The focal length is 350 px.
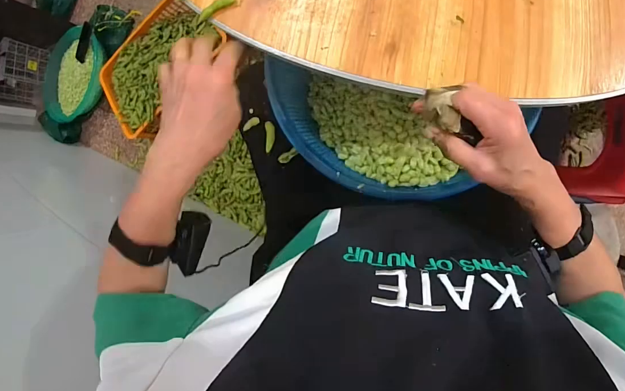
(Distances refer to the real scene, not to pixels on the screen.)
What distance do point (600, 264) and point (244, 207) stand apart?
3.166 ft

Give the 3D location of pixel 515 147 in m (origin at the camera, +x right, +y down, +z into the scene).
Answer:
(0.160, -0.036, 0.243)

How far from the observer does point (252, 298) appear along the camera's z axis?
0.252 m

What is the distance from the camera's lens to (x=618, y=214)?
0.892 m

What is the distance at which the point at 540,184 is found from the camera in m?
0.259

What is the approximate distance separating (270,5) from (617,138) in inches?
28.06

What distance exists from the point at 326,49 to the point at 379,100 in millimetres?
186

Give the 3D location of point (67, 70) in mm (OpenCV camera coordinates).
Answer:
(-1068, -477, 1148)

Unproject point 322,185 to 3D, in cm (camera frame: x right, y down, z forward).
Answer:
(1.4, -1.5, 50.3)

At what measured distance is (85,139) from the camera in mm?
1268

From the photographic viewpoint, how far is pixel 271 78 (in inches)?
19.19

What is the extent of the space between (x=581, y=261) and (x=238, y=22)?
0.453 m

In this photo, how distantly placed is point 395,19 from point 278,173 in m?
0.297

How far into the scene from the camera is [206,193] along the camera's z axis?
115.4 centimetres

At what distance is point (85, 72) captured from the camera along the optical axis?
1.131m

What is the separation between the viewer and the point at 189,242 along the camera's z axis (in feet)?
1.147

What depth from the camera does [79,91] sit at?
1164mm
